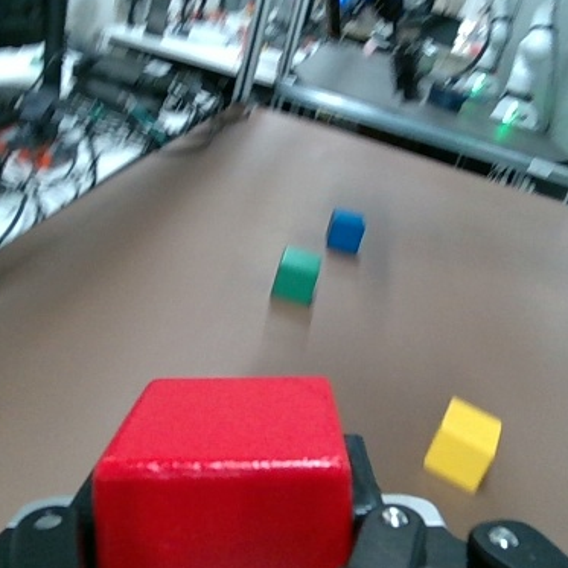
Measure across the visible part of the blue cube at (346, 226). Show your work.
Physical size ≈ 6.1 cm
Opposite edges: (341, 250), (350, 211)
Apparent size = sqrt((350 - 341)^2 + (250 - 211)^2) = 40 px
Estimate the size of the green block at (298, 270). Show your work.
Physical size ≈ 6.5 cm
Opposite edges: (290, 301), (304, 251)
Apparent size = sqrt((304 - 290)^2 + (301 - 251)^2) = 52 px
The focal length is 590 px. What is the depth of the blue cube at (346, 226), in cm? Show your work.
Depth = focal length * physical size / apparent size = 590 * 6.1 / 40 = 90.0 cm
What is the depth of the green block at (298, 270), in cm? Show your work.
Depth = focal length * physical size / apparent size = 590 * 6.5 / 52 = 73.8 cm
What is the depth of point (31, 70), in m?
1.193
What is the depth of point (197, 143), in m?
1.258
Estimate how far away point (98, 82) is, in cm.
130.1
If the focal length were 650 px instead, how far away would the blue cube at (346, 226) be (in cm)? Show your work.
Depth = focal length * physical size / apparent size = 650 * 6.1 / 40 = 99.1 cm
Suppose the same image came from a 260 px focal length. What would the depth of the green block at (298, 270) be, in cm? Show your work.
Depth = focal length * physical size / apparent size = 260 * 6.5 / 52 = 32.5 cm
